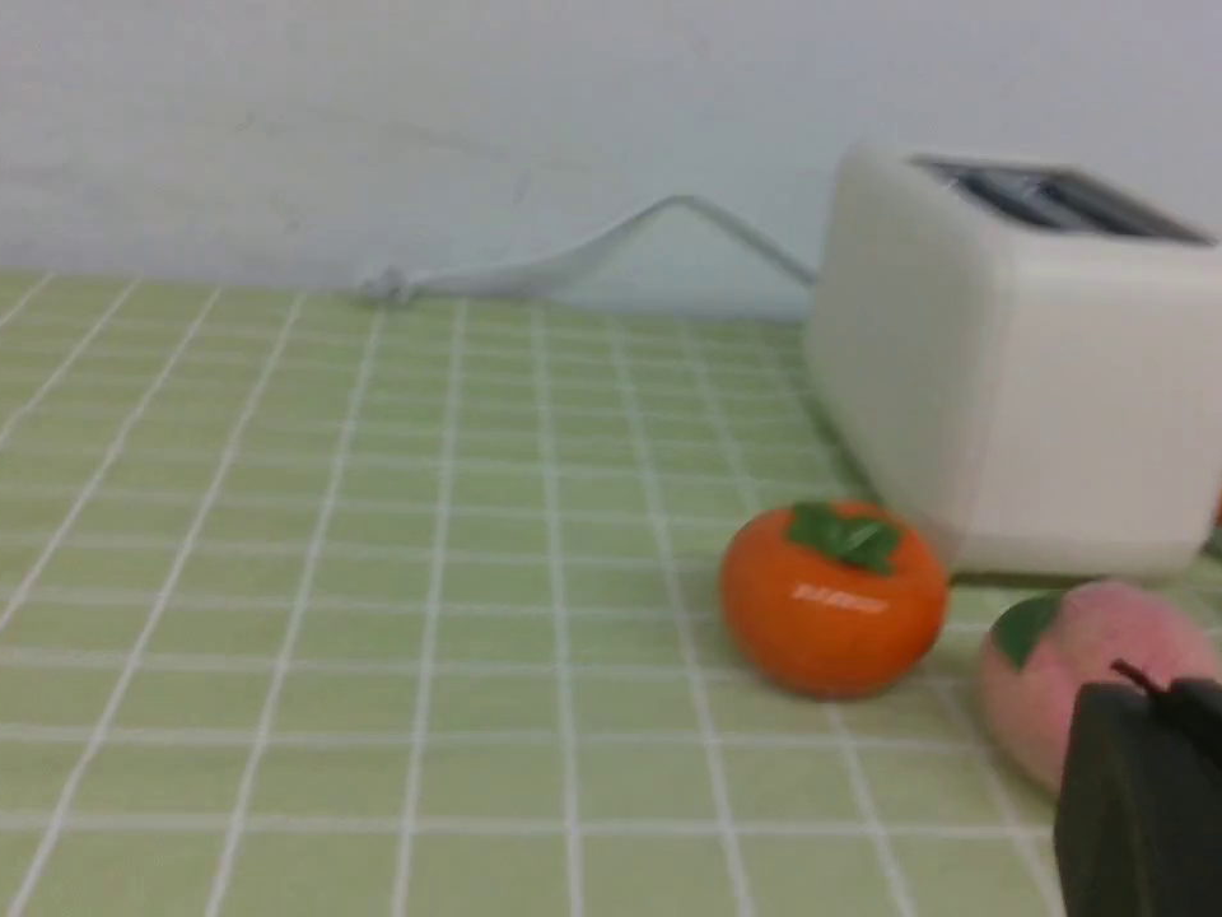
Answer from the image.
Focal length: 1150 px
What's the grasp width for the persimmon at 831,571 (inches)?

3.1 in or so.

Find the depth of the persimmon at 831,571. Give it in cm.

Looks like 39.6 cm.

